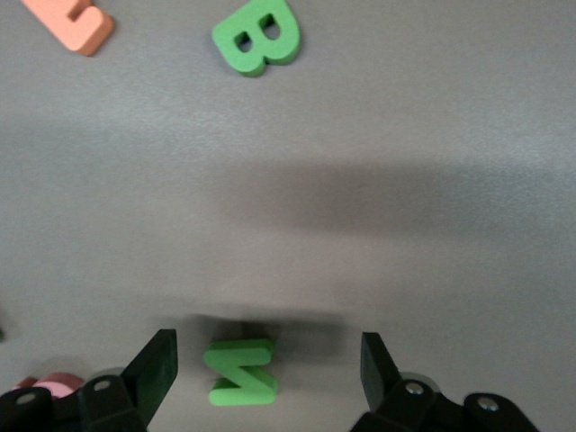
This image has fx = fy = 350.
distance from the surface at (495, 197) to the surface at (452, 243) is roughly 2.7 centimetres
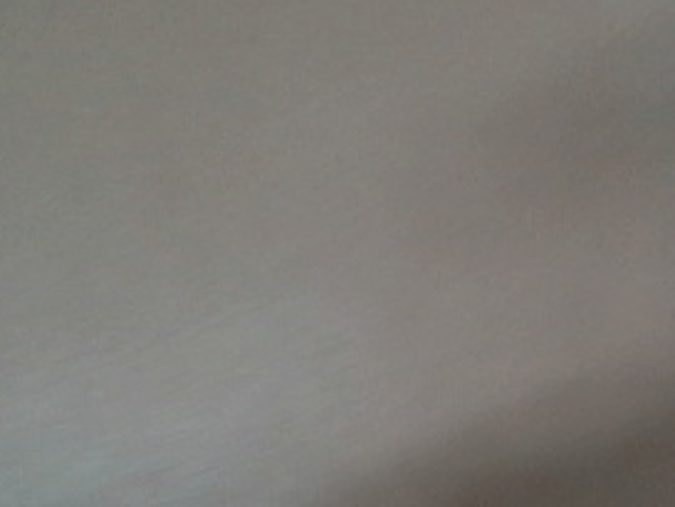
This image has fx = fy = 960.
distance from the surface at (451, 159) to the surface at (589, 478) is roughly 7.7 centimetres
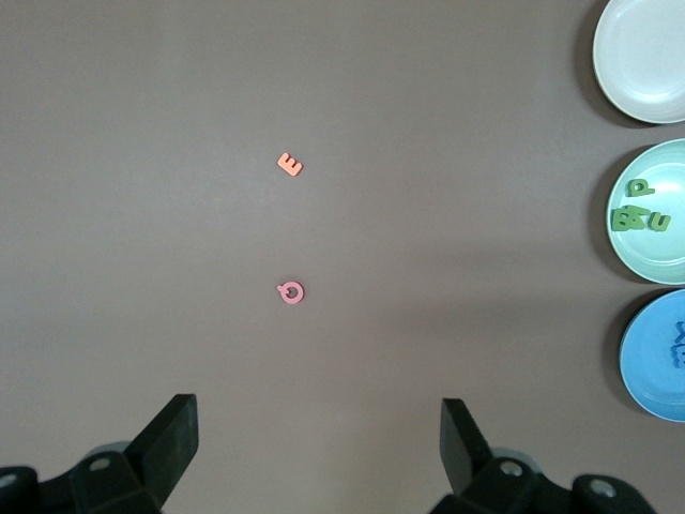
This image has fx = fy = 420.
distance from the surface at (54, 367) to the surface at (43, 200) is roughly 25.6 centimetres
